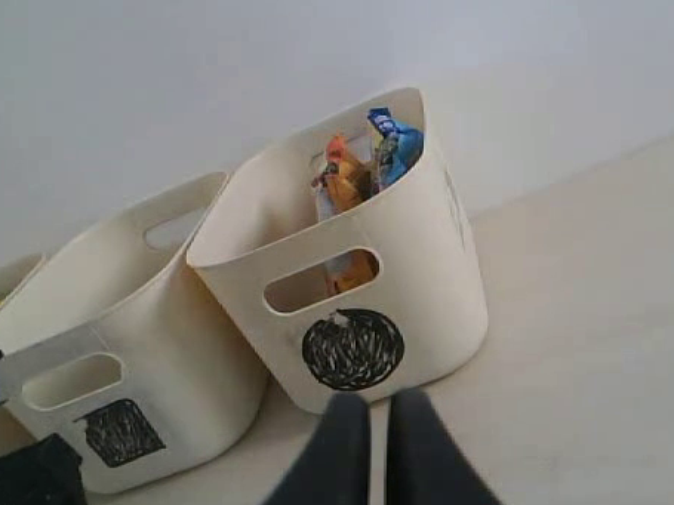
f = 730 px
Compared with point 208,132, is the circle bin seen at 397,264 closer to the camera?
Yep.
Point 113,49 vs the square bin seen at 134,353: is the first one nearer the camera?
Nope.
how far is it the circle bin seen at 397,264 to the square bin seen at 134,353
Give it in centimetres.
It's about 18.4cm.
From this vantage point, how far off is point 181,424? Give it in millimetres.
Roughly 521mm from the viewpoint.
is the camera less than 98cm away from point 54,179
Yep.
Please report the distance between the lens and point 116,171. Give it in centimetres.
Looks like 70.0cm.
